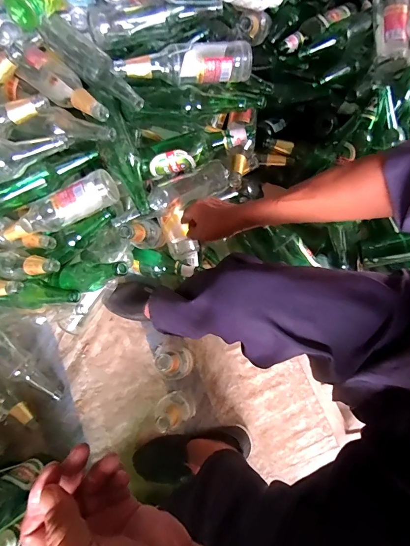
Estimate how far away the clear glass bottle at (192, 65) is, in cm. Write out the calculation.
Endpoints: (114, 67), (252, 59)
Actual span ≈ 27.1 cm
Span in pixels = √((252 - 114)² + (67 - 59)²) = 138 px
Focal length ≈ 320 px
Depth = focal length × actual span / span in pixels = 320 × 27.1 / 138 = 62.8 cm
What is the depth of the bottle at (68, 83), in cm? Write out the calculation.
Endpoints: (22, 56), (108, 118)
Actual span ≈ 20.4 cm
Span in pixels = √((108 - 22)² + (118 - 56)²) = 106 px
Depth = focal length × actual span / span in pixels = 320 × 20.4 / 106 = 61.6 cm
